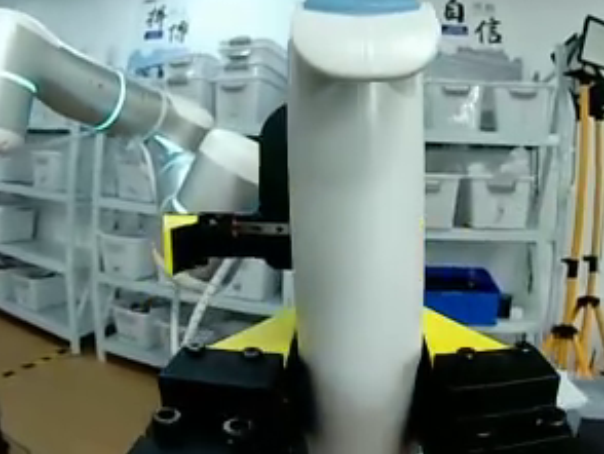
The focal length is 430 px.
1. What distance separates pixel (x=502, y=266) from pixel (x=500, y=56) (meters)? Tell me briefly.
They're about 1.20 metres apart.
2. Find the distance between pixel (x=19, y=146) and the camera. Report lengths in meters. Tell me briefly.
Somewhere near 0.49 metres.
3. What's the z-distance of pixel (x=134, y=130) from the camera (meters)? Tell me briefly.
Approximately 0.69 metres.
